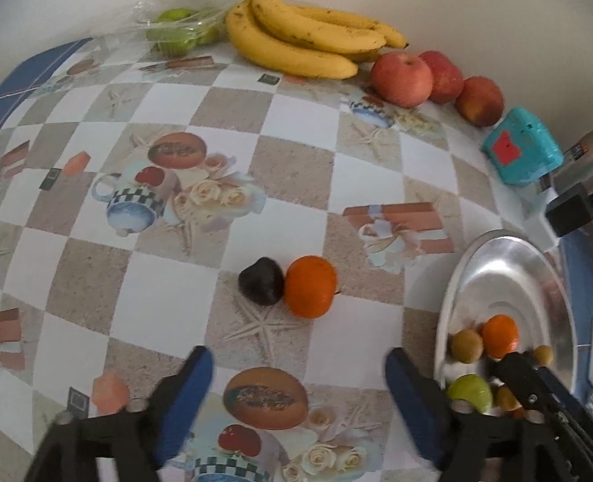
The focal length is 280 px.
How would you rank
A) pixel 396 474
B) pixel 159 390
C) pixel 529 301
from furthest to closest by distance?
1. pixel 529 301
2. pixel 396 474
3. pixel 159 390

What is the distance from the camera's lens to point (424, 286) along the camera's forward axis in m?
0.197

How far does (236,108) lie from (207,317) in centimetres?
18.8

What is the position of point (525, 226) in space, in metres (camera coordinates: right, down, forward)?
(0.285, -0.029, 0.260)

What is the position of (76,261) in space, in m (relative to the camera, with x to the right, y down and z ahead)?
(-0.163, 0.009, 0.158)

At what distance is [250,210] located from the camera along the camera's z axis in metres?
0.196

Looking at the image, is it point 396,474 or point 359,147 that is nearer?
point 396,474

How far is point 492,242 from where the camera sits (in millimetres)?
193

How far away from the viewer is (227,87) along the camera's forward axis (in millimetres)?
247

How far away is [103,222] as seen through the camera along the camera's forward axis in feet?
0.569

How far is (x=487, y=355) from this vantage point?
183 millimetres

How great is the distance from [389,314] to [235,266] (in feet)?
0.366

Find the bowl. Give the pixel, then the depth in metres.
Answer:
(517, 268), 0.214 metres

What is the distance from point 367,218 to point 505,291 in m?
0.161

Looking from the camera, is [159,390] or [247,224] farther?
[247,224]

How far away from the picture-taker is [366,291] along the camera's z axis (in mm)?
187

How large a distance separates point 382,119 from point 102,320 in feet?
1.011

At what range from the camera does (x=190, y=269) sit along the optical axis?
17.2 centimetres

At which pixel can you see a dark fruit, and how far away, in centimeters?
(261, 281), 15.6 centimeters
